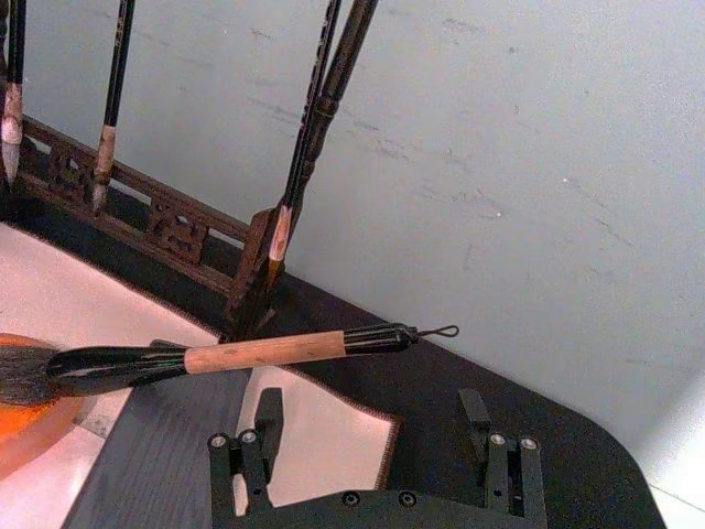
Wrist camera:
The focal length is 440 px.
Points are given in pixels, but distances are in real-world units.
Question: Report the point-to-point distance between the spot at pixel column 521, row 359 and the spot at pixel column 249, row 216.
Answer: 13.1 inches

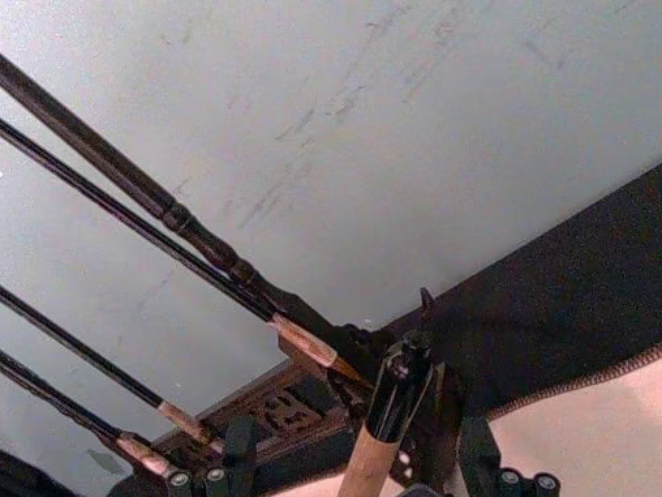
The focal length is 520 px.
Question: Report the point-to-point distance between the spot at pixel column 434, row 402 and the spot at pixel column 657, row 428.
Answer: 4.7 inches

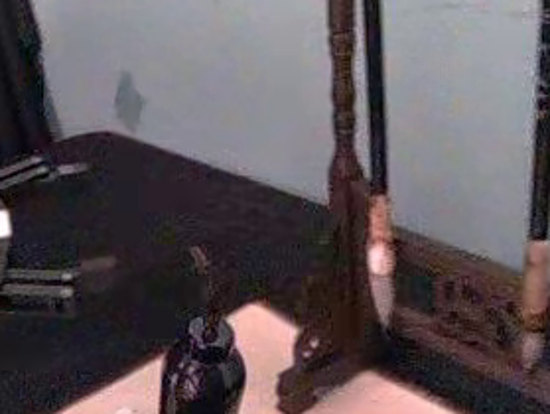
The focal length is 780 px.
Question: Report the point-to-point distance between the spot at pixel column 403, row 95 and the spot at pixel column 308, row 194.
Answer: 5.9 inches

